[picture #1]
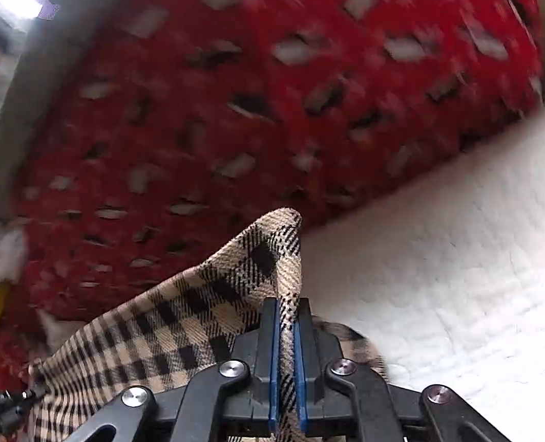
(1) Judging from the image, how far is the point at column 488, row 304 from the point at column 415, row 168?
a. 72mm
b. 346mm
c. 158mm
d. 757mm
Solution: c
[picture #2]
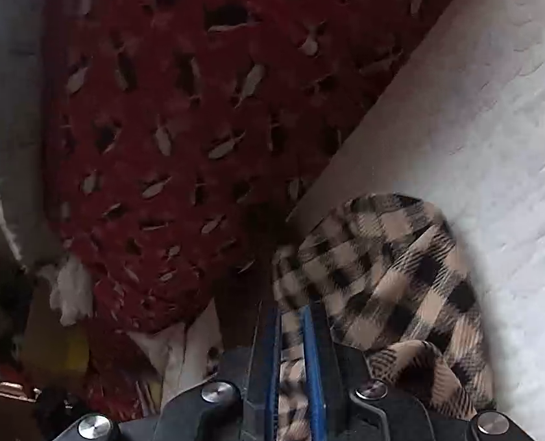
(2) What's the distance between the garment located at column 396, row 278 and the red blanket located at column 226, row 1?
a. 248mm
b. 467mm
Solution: a
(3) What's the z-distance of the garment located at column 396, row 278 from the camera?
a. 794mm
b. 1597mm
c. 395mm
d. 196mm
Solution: d
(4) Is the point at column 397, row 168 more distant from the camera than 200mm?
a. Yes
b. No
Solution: a
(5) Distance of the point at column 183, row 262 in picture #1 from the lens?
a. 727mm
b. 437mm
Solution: b
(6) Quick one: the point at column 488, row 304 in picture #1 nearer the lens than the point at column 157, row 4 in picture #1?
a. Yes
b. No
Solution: a
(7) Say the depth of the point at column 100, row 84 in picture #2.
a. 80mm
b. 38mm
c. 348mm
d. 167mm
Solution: c
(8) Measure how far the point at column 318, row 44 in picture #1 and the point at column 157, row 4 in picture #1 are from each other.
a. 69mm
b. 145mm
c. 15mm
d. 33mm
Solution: b
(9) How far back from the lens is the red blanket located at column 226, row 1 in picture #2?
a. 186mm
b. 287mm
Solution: b
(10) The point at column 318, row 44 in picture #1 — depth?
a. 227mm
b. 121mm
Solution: a
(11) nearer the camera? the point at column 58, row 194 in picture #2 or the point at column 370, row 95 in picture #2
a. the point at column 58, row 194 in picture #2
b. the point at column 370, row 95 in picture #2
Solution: b
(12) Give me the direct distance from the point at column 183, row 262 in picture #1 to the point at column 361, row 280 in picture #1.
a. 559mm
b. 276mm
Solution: b
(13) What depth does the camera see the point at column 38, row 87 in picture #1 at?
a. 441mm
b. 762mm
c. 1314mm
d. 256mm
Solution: d
